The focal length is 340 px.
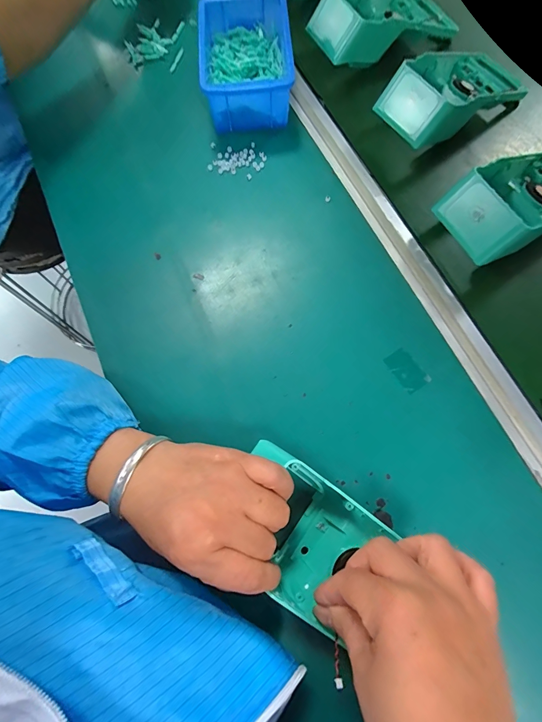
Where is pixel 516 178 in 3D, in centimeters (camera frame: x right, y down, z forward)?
(25.7, -19.0, 35.9)

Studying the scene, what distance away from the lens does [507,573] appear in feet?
0.834

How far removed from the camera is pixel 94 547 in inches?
7.27

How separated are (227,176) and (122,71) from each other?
219 mm

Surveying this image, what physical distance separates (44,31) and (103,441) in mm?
438

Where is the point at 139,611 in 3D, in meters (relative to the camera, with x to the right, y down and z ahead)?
(-0.068, 0.130, 0.170)

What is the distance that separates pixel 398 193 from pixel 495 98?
0.144 meters

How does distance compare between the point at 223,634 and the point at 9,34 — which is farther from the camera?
the point at 9,34

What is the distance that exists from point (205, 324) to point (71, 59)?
376 millimetres

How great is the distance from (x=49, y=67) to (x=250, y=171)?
25.9 cm

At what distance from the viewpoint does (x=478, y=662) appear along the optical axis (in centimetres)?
15.4

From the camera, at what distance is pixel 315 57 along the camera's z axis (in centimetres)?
45.5

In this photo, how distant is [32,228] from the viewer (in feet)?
2.035

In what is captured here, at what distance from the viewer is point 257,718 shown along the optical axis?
16.7 centimetres

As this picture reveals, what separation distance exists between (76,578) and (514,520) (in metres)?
0.310

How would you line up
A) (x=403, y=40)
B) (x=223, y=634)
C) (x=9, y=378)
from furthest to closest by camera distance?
(x=403, y=40) > (x=9, y=378) > (x=223, y=634)

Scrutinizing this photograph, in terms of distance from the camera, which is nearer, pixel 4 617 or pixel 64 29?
pixel 4 617

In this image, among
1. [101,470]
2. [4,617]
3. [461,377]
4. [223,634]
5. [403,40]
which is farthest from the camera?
[403,40]

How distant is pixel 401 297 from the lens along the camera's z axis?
1.086ft

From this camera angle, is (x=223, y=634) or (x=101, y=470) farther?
(x=101, y=470)

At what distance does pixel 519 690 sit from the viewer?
23.3 cm

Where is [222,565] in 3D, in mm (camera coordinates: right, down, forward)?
(-27, 116, 188)

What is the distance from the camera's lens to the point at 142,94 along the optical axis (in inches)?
17.39
